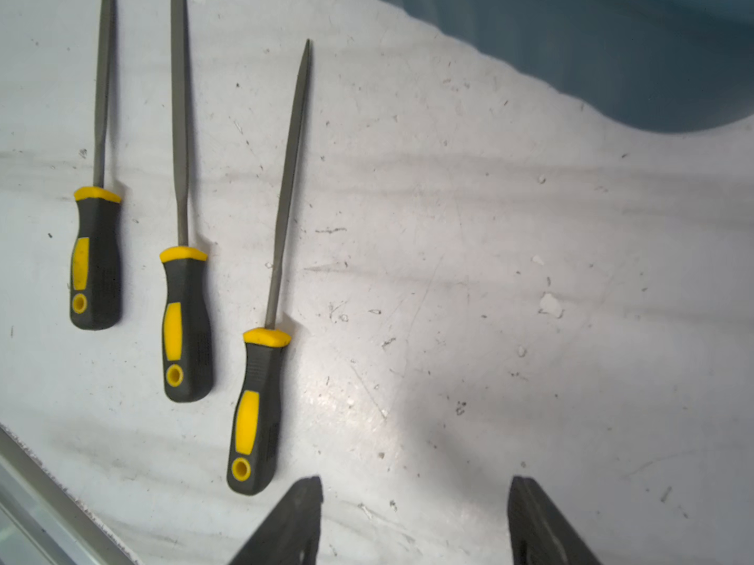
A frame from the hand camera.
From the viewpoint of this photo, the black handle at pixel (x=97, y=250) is 0.160 metres away.
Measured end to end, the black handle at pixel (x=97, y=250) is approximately 0.060 metres.
